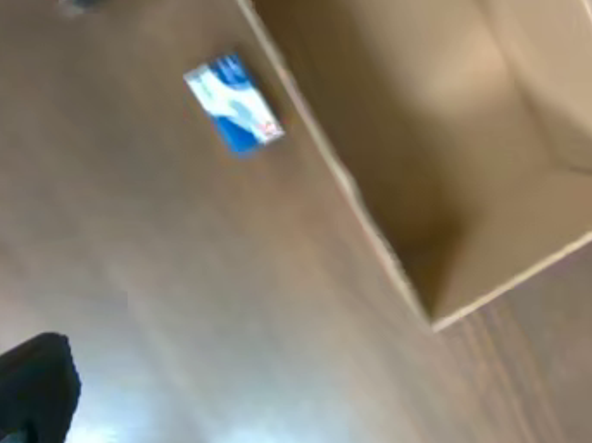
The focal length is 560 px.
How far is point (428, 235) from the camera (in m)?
0.360
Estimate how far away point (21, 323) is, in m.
0.333
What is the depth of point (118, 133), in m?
0.330
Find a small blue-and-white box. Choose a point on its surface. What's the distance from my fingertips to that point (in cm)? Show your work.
Where the fingertips would meet: pixel (342, 361), depth ≈ 9.5 cm
Small blue-and-white box: pixel (220, 81), depth ≈ 32.0 cm
Ahead = object depth − fingertip depth = 32.0 − 9.5 = 22.5 cm
Right of the fingertips ≈ -7.0 cm
Down from the fingertips ≈ -7.8 cm
Total distance = √(ahead² + right² + down²) = √(22.5² + (-7.0)² + (-7.8)²) = 24.8 cm
